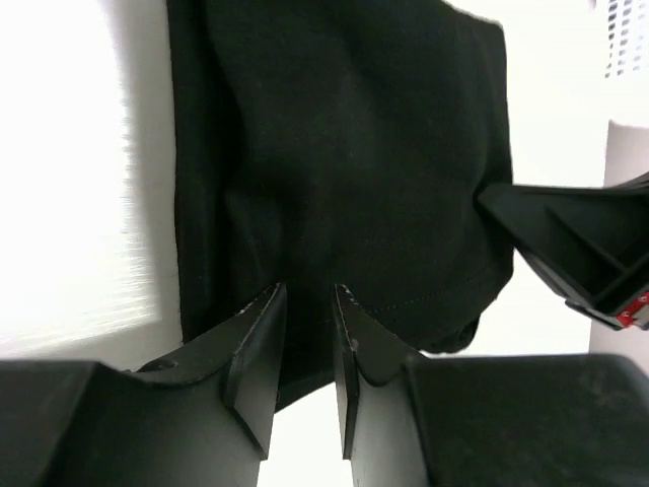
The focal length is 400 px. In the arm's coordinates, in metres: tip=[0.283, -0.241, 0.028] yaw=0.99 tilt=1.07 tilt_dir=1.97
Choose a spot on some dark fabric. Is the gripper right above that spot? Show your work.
Dark fabric: pixel (343, 126)
Going straight down, the gripper lands at: (297, 292)
Offset right in the picture ≈ 0.019 m
Offset up in the picture ≈ 0.064 m
Picture right, in the arm's axes = (cos(yaw), sin(yaw)) = (cos(0.99), sin(0.99)) = (0.549, 0.836)
Picture up, in the arm's axes = (-sin(yaw), cos(yaw)) = (-0.836, 0.549)
Move = offset right × picture right + offset up × picture up = 0.019 × (0.549, 0.836) + 0.064 × (-0.836, 0.549) = (-0.043, 0.051) m
Target = tip + move = (0.283, -0.241) + (-0.043, 0.051) = (0.240, -0.190) m
Distance to move = √((-0.043)² + 0.051²) = 0.067 m
Lined up (within 0.02 m)? 0.067 ≥ 0.02, so no
